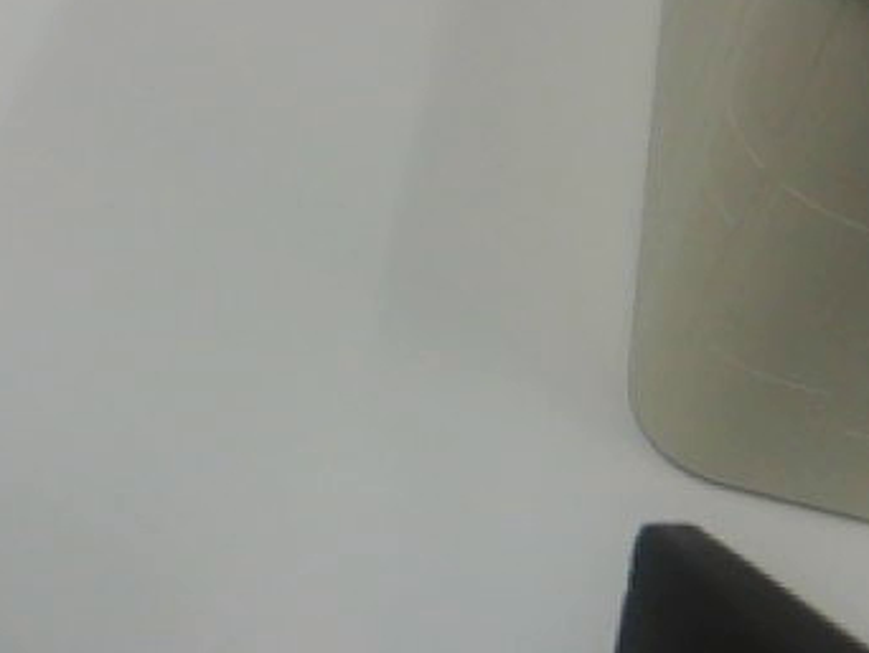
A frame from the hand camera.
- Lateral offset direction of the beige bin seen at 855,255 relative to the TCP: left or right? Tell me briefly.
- Going by the photo, right.
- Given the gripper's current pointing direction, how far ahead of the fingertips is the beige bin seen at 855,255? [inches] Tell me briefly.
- 7.8 in ahead.
